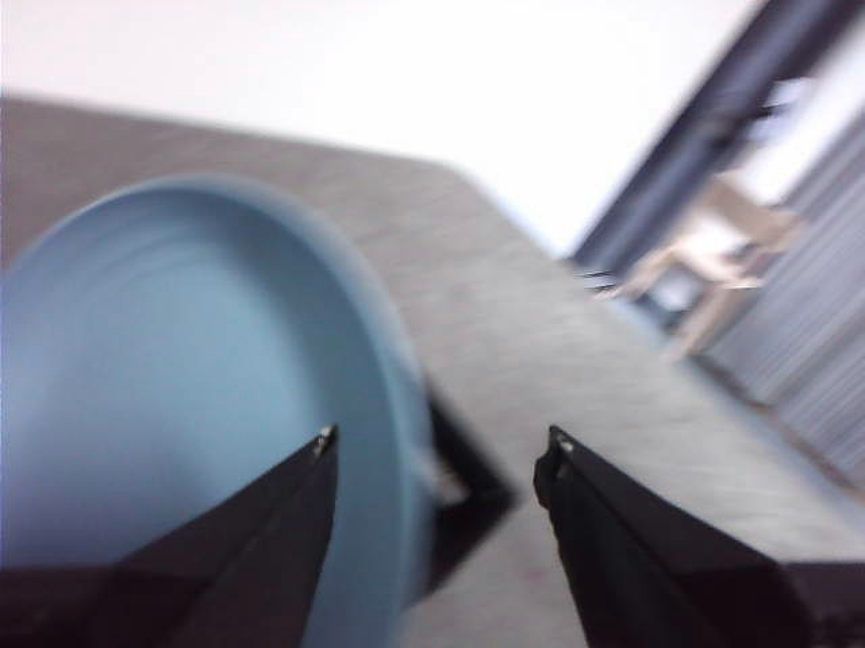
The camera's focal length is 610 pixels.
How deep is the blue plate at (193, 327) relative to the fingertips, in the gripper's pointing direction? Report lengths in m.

approximately 0.066 metres

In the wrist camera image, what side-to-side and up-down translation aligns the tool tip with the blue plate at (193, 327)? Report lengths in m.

left: 0.078 metres / up: 0.003 metres

